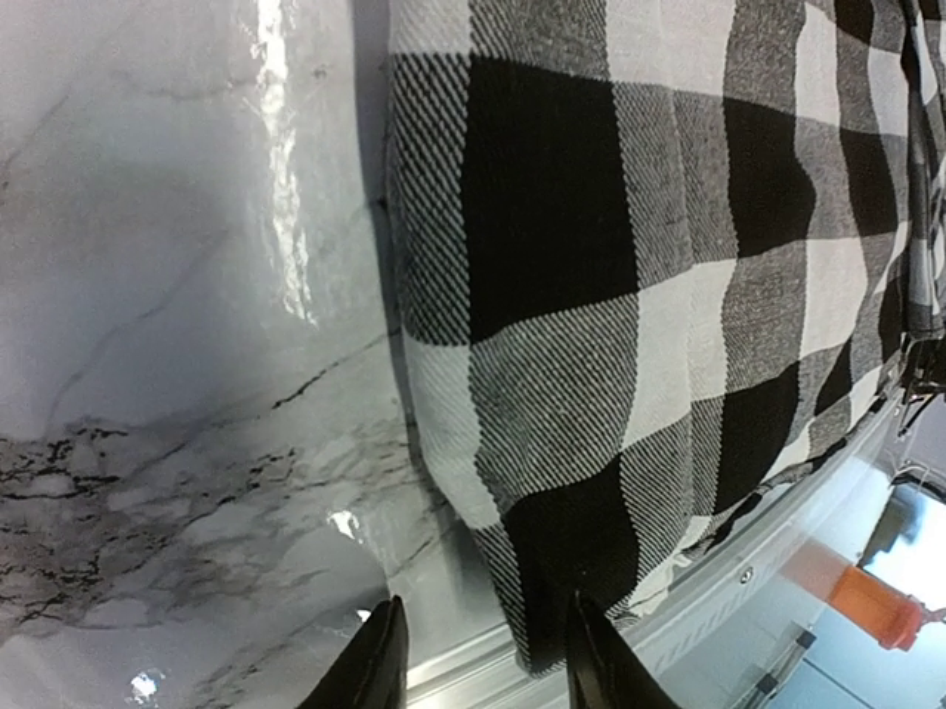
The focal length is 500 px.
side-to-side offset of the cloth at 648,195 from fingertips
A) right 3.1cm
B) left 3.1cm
A) right 3.1cm
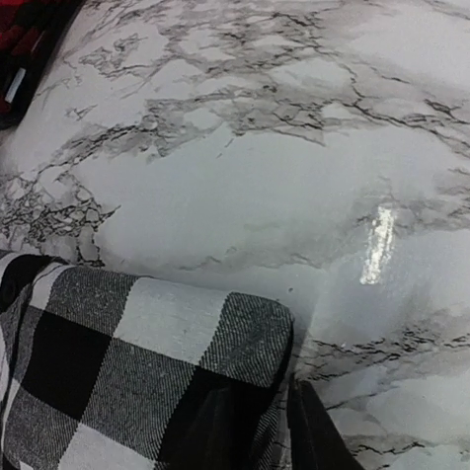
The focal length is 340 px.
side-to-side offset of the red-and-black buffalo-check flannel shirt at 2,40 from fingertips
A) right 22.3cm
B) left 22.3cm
B) left 22.3cm
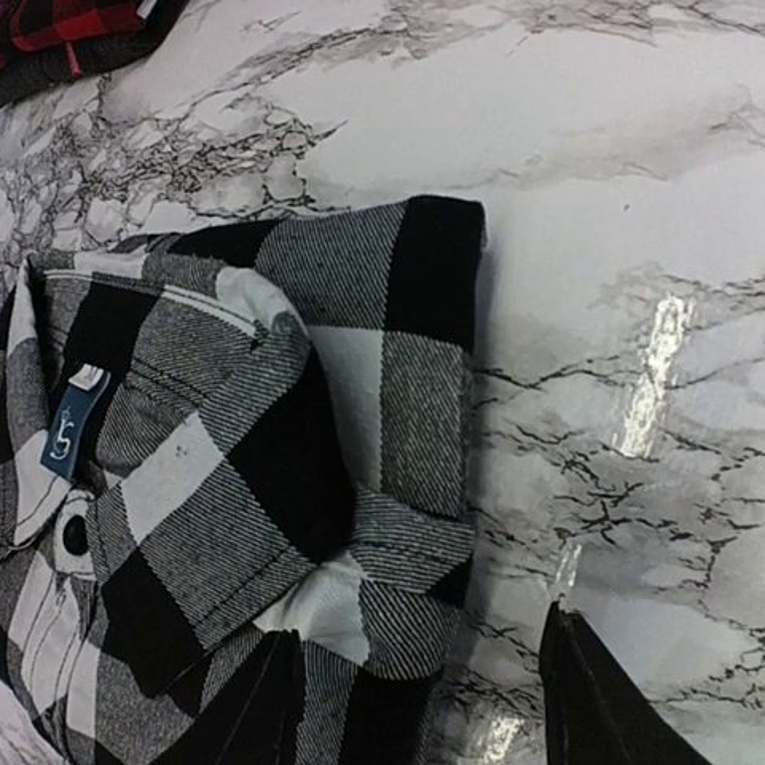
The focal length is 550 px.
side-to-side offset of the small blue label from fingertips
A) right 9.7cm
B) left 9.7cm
B) left 9.7cm
